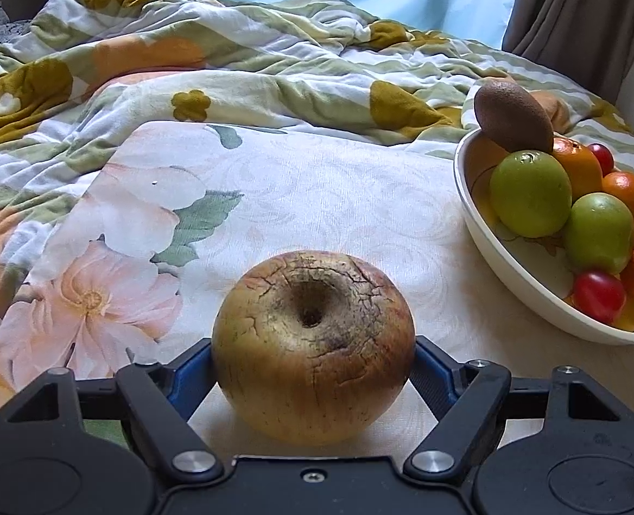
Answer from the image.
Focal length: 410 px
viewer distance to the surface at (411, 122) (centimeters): 63.4
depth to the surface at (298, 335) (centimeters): 12.0
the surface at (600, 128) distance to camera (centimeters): 78.7
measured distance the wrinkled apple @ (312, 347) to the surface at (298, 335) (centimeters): 0.6
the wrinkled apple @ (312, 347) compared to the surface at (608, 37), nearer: wrinkled apple @ (312, 347)
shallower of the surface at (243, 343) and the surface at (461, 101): surface at (243, 343)
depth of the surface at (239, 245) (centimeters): 21.9
